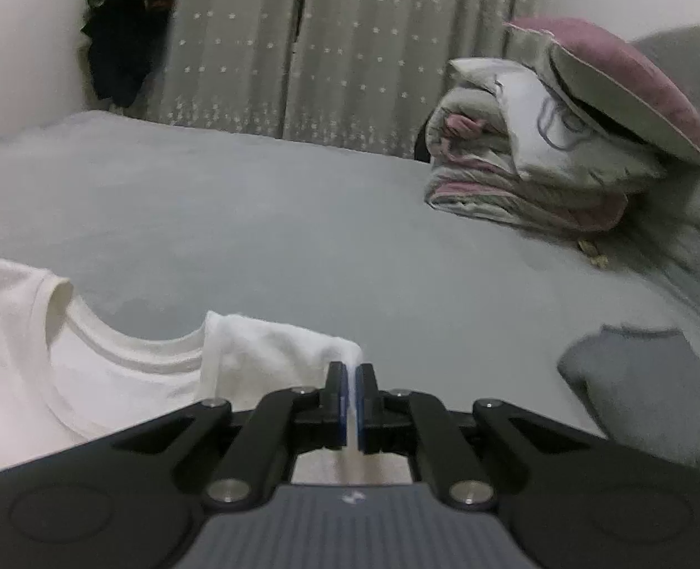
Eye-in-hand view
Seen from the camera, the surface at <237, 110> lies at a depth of 225.3 cm.
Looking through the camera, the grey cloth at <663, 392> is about 27.1 cm away.
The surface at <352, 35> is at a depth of 202.6 cm.
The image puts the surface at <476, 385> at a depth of 33.9 cm.
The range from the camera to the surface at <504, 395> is 33.2 cm.
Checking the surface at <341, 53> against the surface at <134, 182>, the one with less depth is the surface at <134, 182>.
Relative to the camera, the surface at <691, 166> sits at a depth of 58.5 cm.
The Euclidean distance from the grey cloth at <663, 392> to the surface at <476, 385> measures 17.3 cm.
